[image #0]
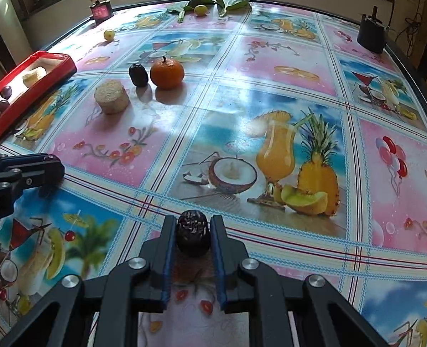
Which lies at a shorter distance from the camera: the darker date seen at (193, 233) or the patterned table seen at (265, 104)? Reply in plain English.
Between the darker date seen at (193, 233) and the patterned table seen at (265, 104), the lens is nearest to the darker date.
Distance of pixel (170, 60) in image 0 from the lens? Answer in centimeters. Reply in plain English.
Pixel (170, 60) in image 0 sits 18.9 centimetres from the camera.
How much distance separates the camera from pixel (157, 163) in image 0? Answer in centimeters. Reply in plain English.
The camera sees pixel (157, 163) in image 0 at a depth of 15.5 centimetres.
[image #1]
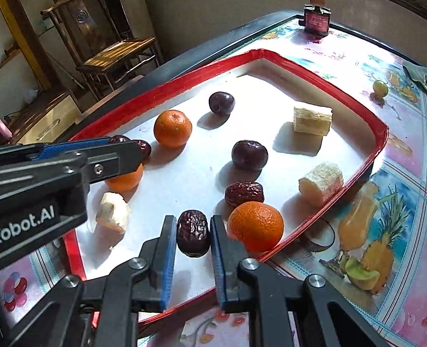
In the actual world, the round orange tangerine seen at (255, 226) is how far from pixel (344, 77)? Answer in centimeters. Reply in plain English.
Between the round orange tangerine seen at (255, 226) and pixel (344, 77), the distance is 26.9 centimetres.
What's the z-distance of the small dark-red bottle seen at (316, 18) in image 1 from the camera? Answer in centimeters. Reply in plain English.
The small dark-red bottle seen at (316, 18) in image 1 is at a depth of 32.1 centimetres.
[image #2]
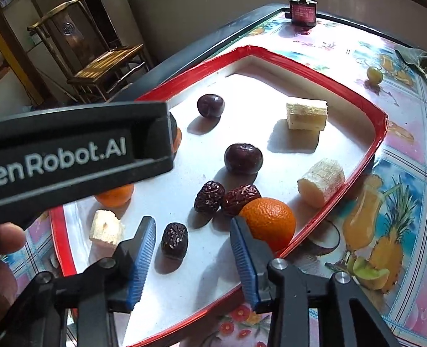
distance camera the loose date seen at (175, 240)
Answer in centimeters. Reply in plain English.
The loose date seen at (175, 240) sits 13.6 centimetres from the camera.
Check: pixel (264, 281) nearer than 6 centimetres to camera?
Nope
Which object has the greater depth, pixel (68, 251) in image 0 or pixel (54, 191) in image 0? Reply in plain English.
Comparing pixel (54, 191) in image 0 and pixel (68, 251) in image 0, the more distant object is pixel (54, 191) in image 0.
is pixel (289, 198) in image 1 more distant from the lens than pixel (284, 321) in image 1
Yep
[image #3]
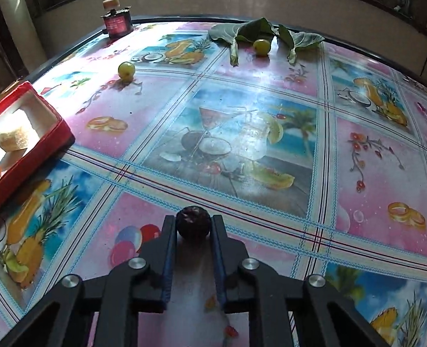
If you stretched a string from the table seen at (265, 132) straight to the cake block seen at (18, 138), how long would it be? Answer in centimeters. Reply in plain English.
The estimated distance from the cake block seen at (18, 138) to the table seen at (265, 132) is 24.1 centimetres.
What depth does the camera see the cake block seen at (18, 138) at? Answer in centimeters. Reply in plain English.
From the lens, the cake block seen at (18, 138) is about 15.4 centimetres away.
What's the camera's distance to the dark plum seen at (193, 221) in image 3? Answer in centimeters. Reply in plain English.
The dark plum seen at (193, 221) in image 3 has a depth from the camera of 10.8 centimetres.
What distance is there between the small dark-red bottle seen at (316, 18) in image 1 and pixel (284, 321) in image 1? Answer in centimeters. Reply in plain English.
Measured in 3D, the distance from the small dark-red bottle seen at (316, 18) in image 1 to pixel (284, 321) in image 1 is 47.8 centimetres.
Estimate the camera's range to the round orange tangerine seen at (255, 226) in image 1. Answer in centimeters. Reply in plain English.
Judging by eye, the round orange tangerine seen at (255, 226) in image 1 is 12.4 centimetres from the camera.
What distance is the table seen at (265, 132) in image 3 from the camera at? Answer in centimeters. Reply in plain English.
The camera depth at the table seen at (265, 132) in image 3 is 17.5 centimetres.
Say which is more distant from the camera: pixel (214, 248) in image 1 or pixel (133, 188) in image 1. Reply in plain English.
Of pixel (214, 248) in image 1 and pixel (133, 188) in image 1, the one farther from the camera is pixel (133, 188) in image 1.
